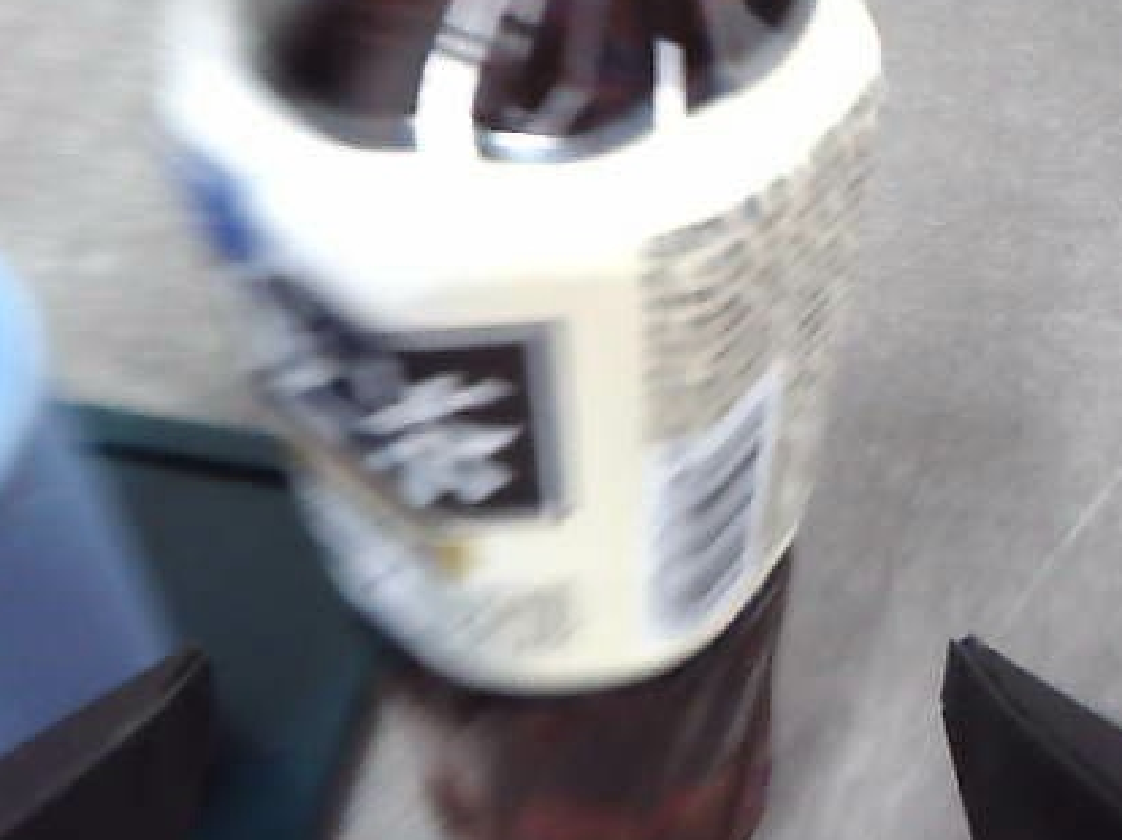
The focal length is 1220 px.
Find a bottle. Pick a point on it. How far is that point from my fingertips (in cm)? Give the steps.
Where the fingertips would meet: pixel (587, 685), depth ≈ 12.3 cm
Bottle: pixel (521, 85), depth ≈ 8.4 cm
Ahead = object depth - fingertip depth = 8.4 - 12.3 = -3.9 cm
Right of the fingertips ≈ -0.5 cm
Down from the fingertips ≈ -5.1 cm
Straight-line distance = √(ahead² + right² + down²) = √((-3.9)² + (-0.5)² + (-5.1)²) = 6.4 cm
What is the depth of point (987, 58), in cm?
36.3
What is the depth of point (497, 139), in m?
0.084
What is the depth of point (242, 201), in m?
0.092
